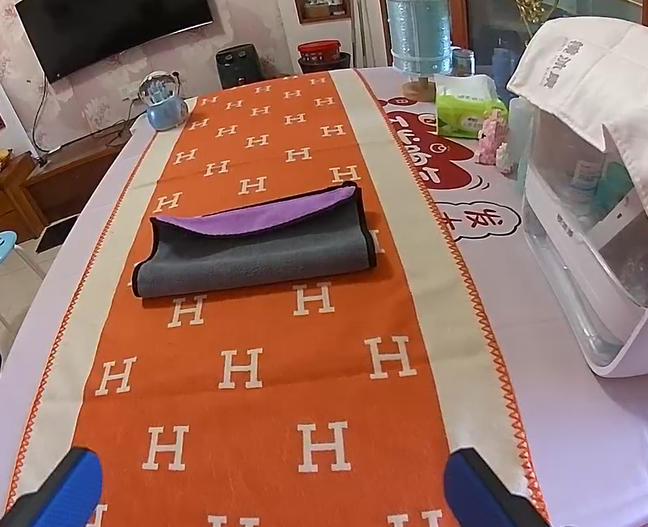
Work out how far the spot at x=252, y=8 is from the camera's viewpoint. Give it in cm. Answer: About 193.8 centimeters.
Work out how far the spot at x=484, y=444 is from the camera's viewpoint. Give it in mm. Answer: About 303 millimeters.
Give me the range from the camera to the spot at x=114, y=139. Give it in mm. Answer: About 2062 millimeters.
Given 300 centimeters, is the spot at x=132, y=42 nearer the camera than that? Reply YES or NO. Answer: YES.
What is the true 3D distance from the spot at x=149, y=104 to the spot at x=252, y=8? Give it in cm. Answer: About 147.4 centimeters.
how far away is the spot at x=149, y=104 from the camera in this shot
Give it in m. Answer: About 0.891 meters.
